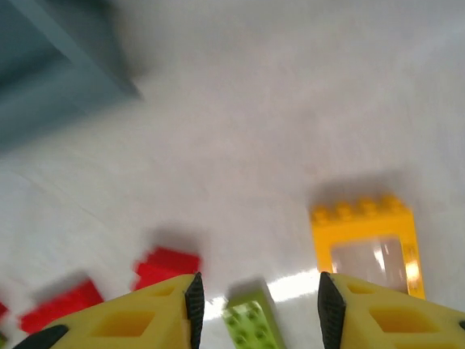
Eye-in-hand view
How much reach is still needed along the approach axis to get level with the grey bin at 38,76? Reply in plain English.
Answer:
To be level with the grey bin, the gripper must still advance 122 mm.
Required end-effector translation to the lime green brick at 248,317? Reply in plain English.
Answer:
My fingers reach the lime green brick at 248,317 once I move 7 mm to the left, 128 mm down and 94 mm forward.
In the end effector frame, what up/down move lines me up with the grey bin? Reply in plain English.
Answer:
The up/down move of the end effector in its own frame that lines it up with the grey bin is 40 mm up.
